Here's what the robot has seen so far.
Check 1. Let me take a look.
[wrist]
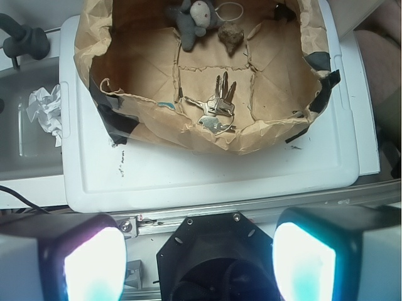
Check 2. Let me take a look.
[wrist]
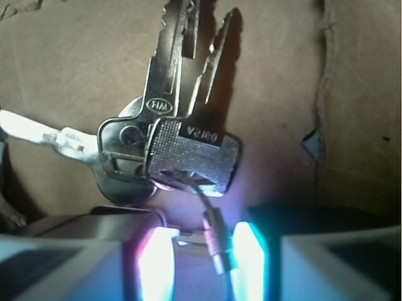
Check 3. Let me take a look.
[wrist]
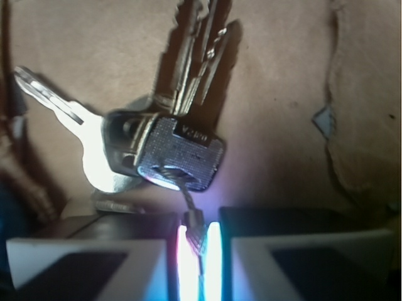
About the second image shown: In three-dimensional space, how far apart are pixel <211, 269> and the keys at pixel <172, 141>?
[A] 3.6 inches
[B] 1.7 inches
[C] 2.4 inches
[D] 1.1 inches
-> [B]
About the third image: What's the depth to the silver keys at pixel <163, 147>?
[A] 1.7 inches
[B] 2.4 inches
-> [B]
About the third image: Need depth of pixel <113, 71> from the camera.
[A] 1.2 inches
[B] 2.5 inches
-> [B]
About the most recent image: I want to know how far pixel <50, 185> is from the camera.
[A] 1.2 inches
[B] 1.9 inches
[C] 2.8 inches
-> [C]
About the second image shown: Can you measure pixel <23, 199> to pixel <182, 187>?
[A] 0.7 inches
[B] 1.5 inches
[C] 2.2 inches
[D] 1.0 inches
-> [C]
